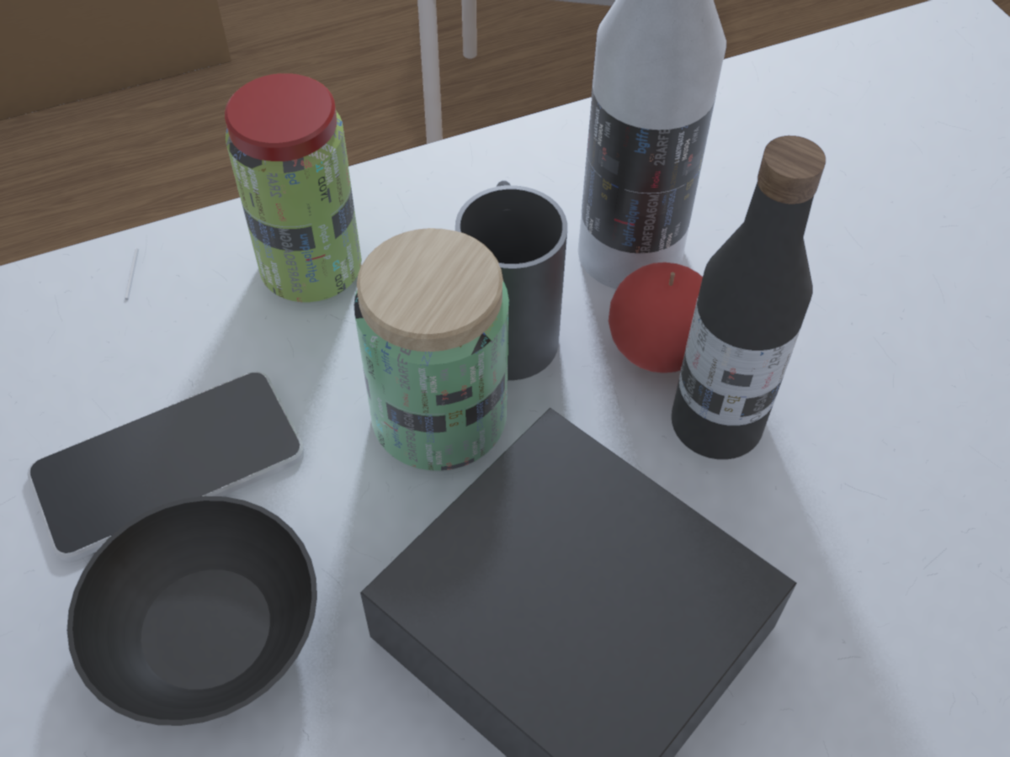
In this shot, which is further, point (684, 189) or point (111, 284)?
point (111, 284)

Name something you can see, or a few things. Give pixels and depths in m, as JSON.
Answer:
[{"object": "bowl", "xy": [192, 611], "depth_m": 0.647}, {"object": "bottle", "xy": [750, 309], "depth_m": 0.597}]

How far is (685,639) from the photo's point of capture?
0.579 meters

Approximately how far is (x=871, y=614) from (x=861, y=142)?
1.319 ft

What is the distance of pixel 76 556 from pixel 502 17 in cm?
191.6

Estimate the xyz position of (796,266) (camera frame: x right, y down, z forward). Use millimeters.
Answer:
(152, -58, 586)

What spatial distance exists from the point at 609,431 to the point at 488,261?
16.0 cm

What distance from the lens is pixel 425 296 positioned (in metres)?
0.611

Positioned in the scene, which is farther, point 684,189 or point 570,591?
point 684,189

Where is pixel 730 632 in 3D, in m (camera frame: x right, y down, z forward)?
(0.116, 0.131, 0.582)

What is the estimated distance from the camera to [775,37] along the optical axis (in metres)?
2.326

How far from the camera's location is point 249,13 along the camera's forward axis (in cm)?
235.9

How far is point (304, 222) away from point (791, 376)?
33.5cm

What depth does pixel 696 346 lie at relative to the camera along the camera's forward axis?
2.131 feet

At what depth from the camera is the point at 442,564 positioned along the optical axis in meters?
0.603

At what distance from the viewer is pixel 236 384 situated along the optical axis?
734mm

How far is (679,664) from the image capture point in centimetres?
57.1

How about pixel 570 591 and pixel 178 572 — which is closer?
pixel 570 591
